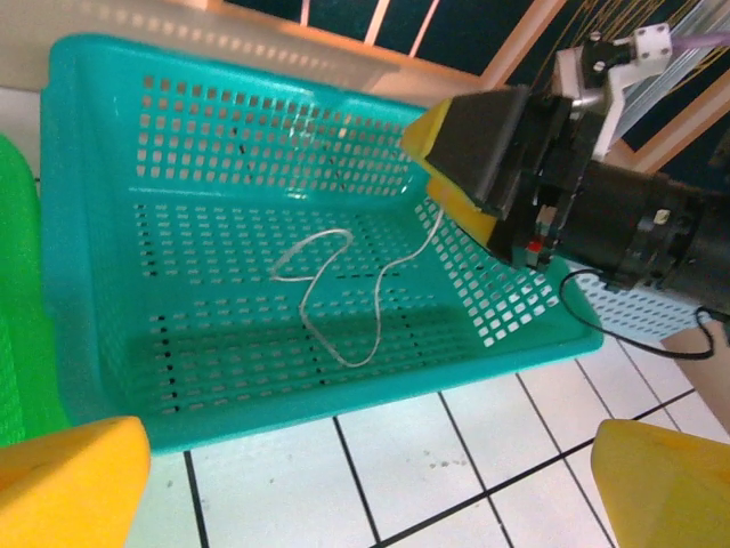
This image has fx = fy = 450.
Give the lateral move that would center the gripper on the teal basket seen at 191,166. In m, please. Something like 0.140 metres left.
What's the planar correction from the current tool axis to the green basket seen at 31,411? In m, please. Move the gripper 0.124 metres left and 0.045 metres down.
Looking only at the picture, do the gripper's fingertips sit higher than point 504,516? Yes.
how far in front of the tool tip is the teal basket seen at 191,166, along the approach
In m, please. 0.289 metres ahead.
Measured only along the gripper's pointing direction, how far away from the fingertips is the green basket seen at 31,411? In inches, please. Approximately 2.2 inches.
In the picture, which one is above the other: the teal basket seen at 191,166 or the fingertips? The teal basket seen at 191,166 appears above the fingertips in the picture.
